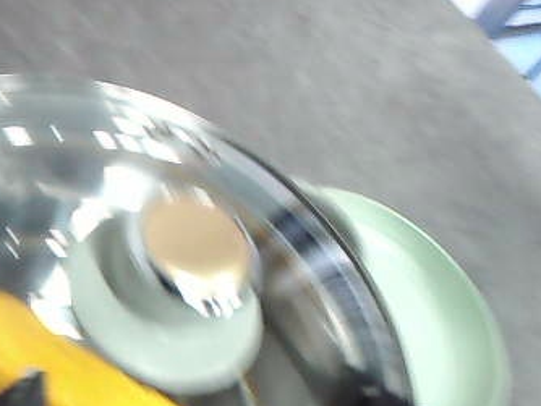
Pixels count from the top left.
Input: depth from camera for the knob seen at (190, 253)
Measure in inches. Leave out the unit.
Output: 9.0
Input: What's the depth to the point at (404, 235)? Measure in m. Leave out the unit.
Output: 0.586
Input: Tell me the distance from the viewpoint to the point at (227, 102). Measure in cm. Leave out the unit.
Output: 61.4
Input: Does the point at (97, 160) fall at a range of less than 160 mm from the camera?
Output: No
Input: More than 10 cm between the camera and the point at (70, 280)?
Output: Yes
